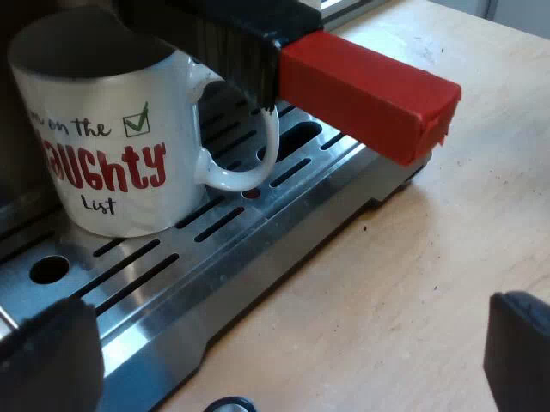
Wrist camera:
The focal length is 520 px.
farther of pixel column 254, row 111 and pixel column 444, row 108	pixel column 254, row 111
camera range to pixel column 450, row 210 (cm)	38.3
camera-to-pixel column 46, row 172 distance (cm)	30.2
dist pixel column 254, row 111 to pixel column 275, row 91 (cm)	22.6
pixel column 355, row 277 observed depth (cm)	33.6
further back: pixel column 275, row 91 or pixel column 412, row 22	pixel column 412, row 22
